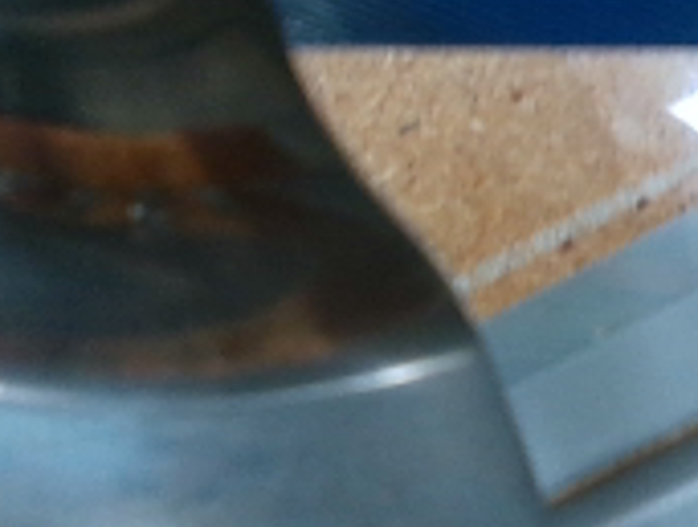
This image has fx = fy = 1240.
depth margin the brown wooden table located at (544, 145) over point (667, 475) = 77 mm
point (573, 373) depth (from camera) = 152 mm
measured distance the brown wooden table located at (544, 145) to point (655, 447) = 83 mm
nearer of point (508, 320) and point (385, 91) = point (508, 320)
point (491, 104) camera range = 220 mm
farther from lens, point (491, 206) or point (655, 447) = point (491, 206)
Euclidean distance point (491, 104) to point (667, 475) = 93 mm
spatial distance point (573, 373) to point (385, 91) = 83 mm
